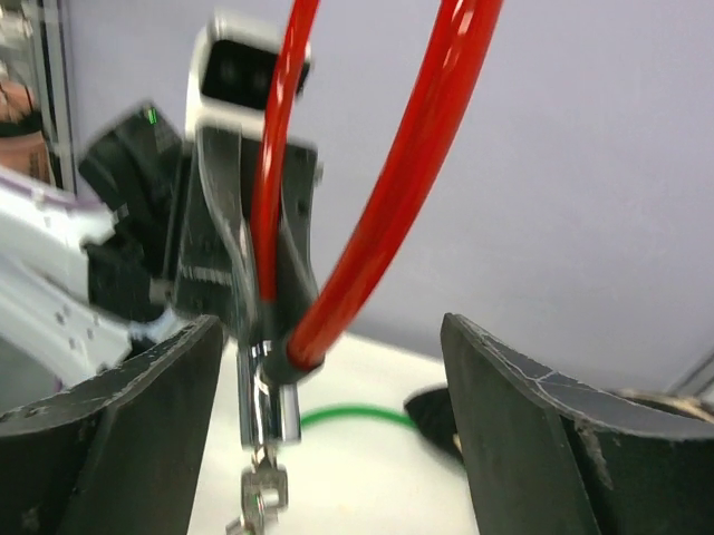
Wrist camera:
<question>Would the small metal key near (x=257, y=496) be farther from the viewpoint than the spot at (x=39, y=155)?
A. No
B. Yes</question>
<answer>A.</answer>
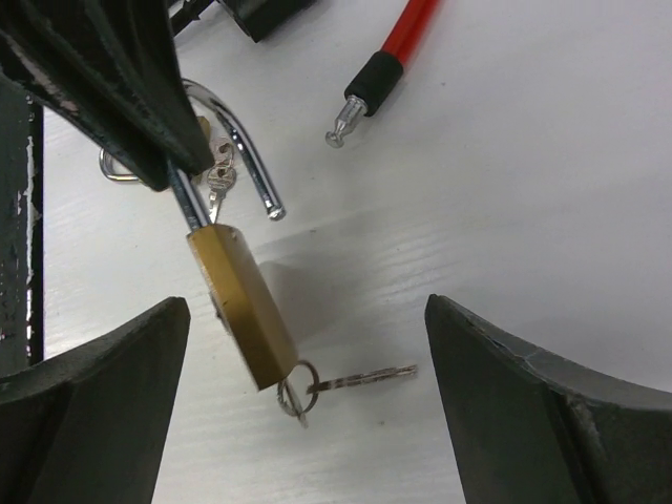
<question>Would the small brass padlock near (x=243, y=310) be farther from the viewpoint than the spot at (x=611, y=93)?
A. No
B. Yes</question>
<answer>A.</answer>
